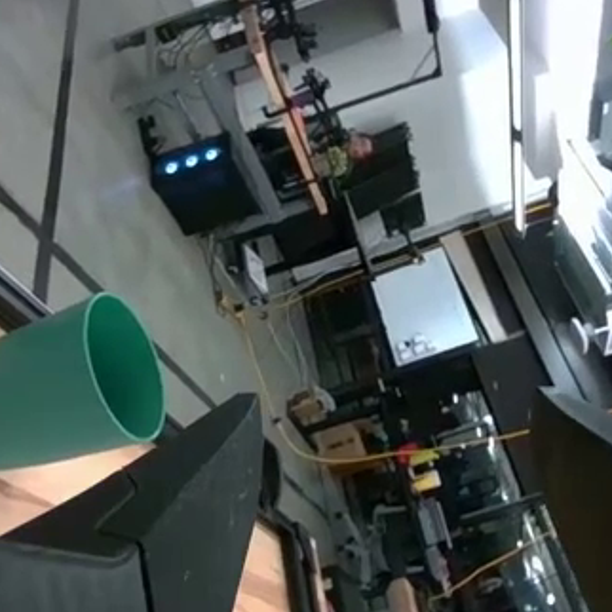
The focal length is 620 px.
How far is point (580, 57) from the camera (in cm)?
415.9
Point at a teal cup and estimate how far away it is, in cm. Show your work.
Position in the image: (52, 398)
Opposite edges: (20, 328), (49, 462)
Span in pixels = sqrt((49 - 20)^2 + (462 - 328)^2) = 137 px
Real span ≈ 6.7 cm
Distance from the camera = focal length * real span / span in pixels = 620 * 6.7 / 137 = 30.3 cm
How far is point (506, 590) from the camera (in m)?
4.240
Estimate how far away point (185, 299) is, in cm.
343.1
